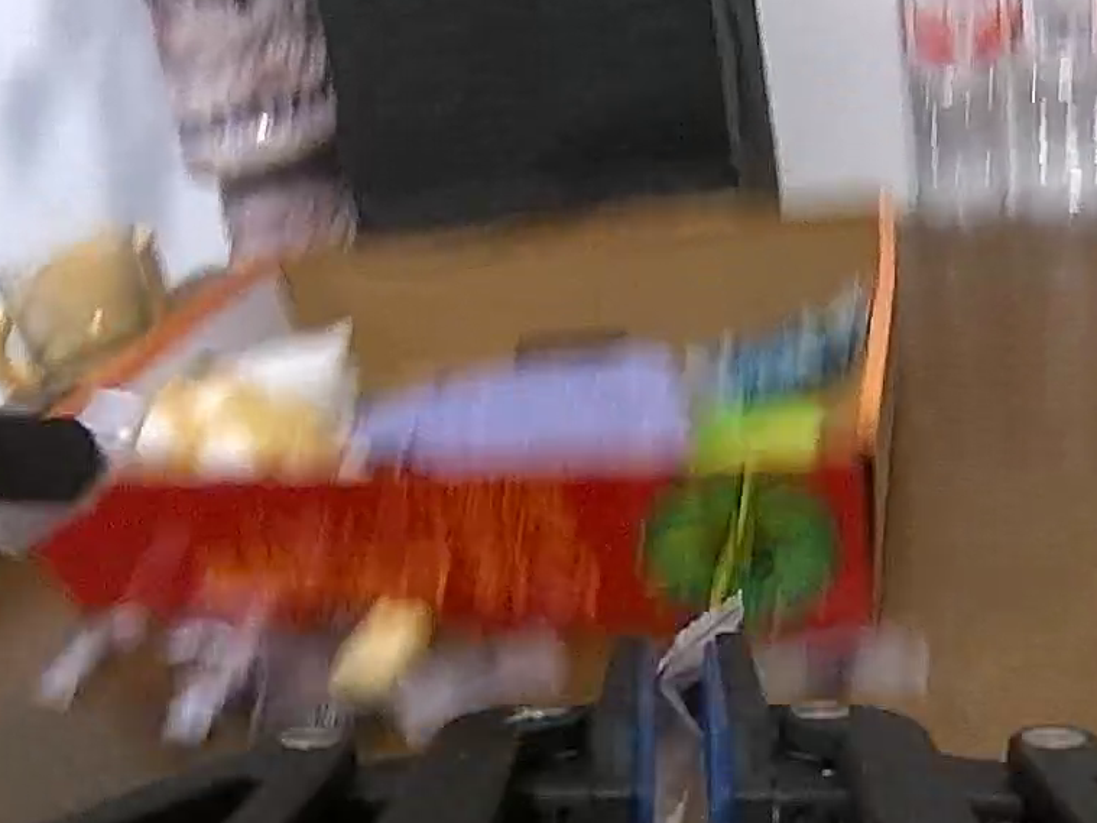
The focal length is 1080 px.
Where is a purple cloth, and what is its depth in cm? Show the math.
Pixel: (614, 410)
Endpoints: (358, 414), (687, 405)
Size in pixels = √((687 − 358)² + (414 − 405)²) = 329 px
Real size ≈ 14.8 cm
Distance from the camera = focal length × real size / size in pixels = 1080 × 14.8 / 329 = 48.6 cm
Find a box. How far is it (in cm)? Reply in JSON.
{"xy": [622, 553], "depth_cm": 31.3}
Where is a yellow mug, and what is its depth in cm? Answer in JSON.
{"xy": [100, 292], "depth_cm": 50.1}
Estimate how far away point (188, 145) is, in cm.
67.0
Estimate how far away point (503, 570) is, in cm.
32.6
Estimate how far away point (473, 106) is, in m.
0.612
